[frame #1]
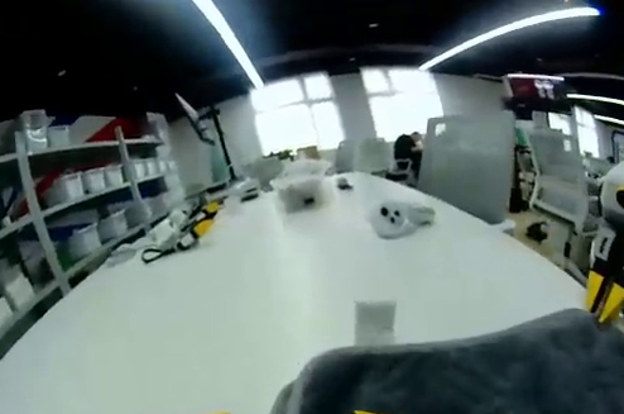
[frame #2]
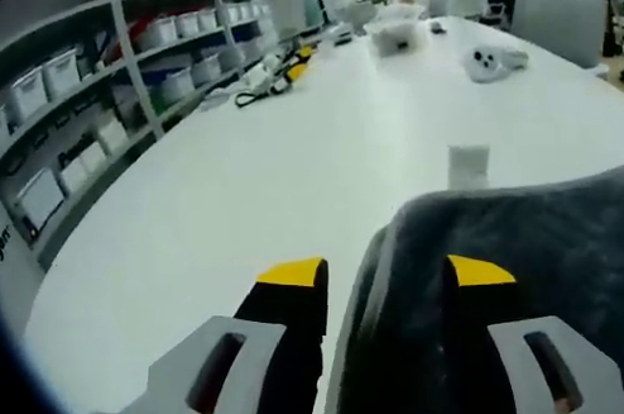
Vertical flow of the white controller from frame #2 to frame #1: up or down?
Down.
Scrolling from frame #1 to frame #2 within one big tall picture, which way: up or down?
Down.
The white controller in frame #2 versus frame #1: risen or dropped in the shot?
Risen.
